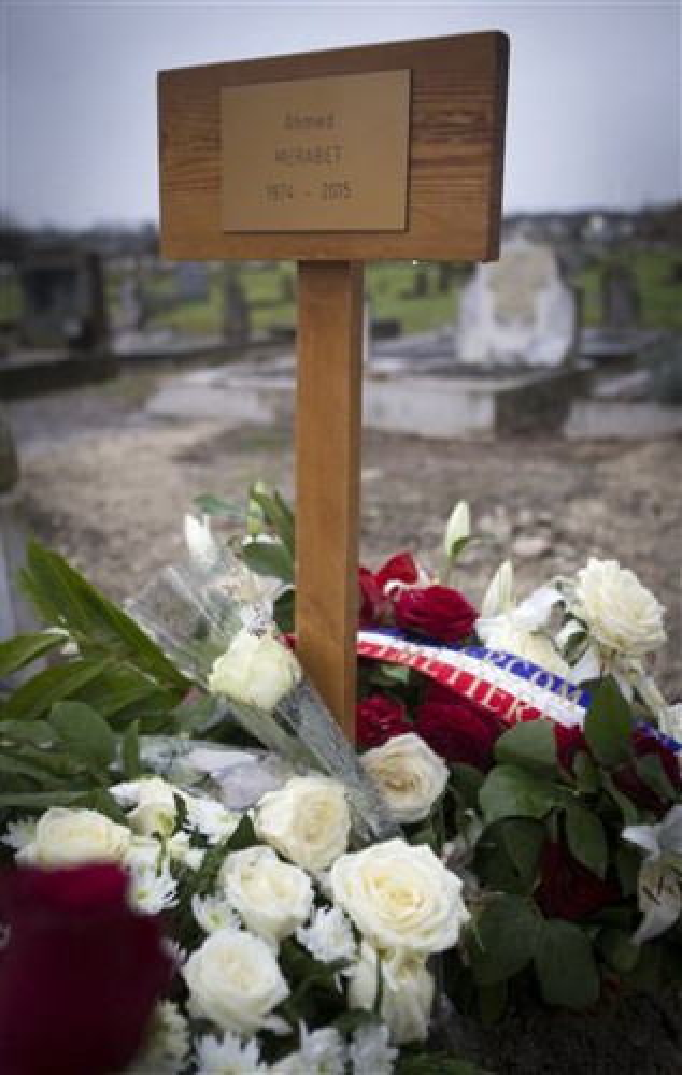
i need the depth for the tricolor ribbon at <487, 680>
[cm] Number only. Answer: 139.0
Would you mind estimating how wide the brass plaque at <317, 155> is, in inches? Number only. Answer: 5.8
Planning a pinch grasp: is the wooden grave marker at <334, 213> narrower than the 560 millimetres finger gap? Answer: Yes.
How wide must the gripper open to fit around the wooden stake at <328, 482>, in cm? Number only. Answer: 5.0
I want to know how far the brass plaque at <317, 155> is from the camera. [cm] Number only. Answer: 123.9
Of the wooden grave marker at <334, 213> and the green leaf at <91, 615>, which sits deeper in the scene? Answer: green leaf
